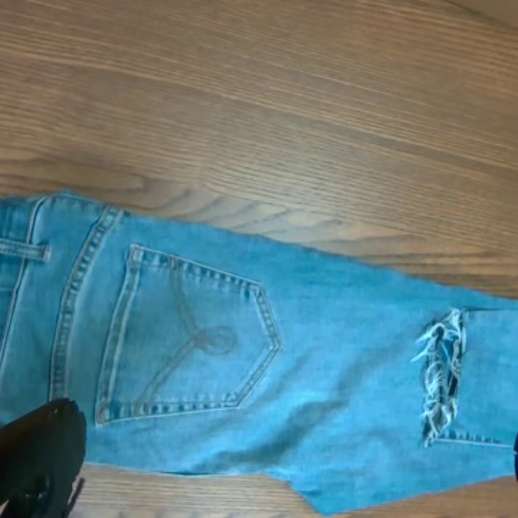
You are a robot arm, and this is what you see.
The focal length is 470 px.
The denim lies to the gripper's left.
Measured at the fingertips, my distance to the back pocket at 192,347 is three hundred thirty-seven millimetres.
